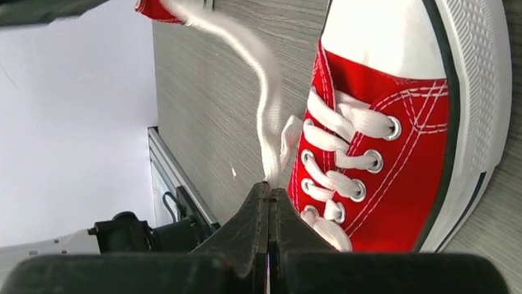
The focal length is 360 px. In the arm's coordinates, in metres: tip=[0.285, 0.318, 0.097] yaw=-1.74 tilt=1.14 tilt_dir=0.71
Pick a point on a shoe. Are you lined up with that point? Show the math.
Shoe: pixel (405, 126)
Going straight down, the gripper lands at: (330, 177)
Gap right in the picture: about 0.032 m
Gap up in the picture: about 0.029 m
Picture right, in the arm's axes = (cos(yaw), sin(yaw)) = (cos(-1.74), sin(-1.74)) = (-0.168, -0.986)
Picture up, in the arm's axes = (-sin(yaw), cos(yaw)) = (0.986, -0.168)
Move = gap right * picture right + gap up * picture up = 0.032 * (-0.168, -0.986) + 0.029 * (0.986, -0.168) = (0.023, -0.036) m
Goal = tip + move = (0.285, 0.318) + (0.023, -0.036) = (0.308, 0.282) m
Distance to move = sqrt(0.023^2 + (-0.036)^2) = 0.043 m
Lined up (within 0.02 m)? 0.043 >= 0.02, so no
